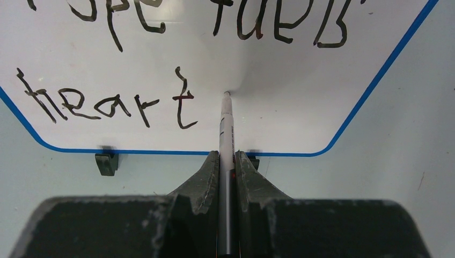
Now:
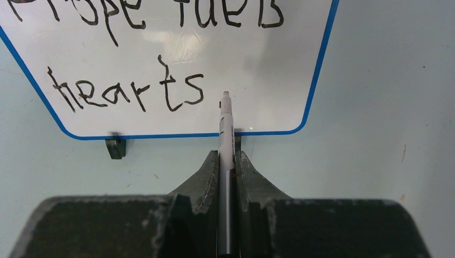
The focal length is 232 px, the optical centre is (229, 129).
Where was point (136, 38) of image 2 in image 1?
[149, 44]
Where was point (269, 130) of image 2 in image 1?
[290, 152]
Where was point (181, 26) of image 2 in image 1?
[214, 35]
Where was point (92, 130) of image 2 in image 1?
[77, 142]
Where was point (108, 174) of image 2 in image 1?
[97, 191]
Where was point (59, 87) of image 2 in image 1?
[34, 94]
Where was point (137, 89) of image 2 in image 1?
[142, 103]
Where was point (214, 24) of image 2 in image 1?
[259, 37]
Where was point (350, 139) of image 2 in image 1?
[369, 161]
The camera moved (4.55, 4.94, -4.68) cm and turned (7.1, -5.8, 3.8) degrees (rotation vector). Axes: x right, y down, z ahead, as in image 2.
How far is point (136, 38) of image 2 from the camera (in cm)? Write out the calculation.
In image 1: (149, 44)
Lens distortion: small
With the camera's turn undone = (149, 44) rotated by (-7.1, 5.8, -3.8) degrees = (173, 82)
Parallax in y = 82 - 38 = 44 px
Pixels from centre = 82 - 129 = -47 px
Depth = (focal length · move down - pixels from centre · move ahead) / parallax = (232 · 4.94 - (-47) · (-4.68)) / 44 = (1146.08 - 219.96) / 44 = 926.12 / 44 = 21.0 cm
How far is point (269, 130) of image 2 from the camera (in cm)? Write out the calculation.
In image 1: (290, 152)
Lens distortion: small
With the camera's turn undone = (290, 152) rotated by (-7.1, 5.8, -3.8) degrees = (320, 178)
Parallax in x = 320 - 269 = 51 px
Pixels from centre = 320 - 229 = 91 px
Depth = (focal length · move right - pixels from centre · move ahead) / parallax = (232 · 4.55 - 91 · (-4.68)) / 51 = (1055.6 - (-425.88)) / 51 = 1481.48 / 51 = 29.0 cm
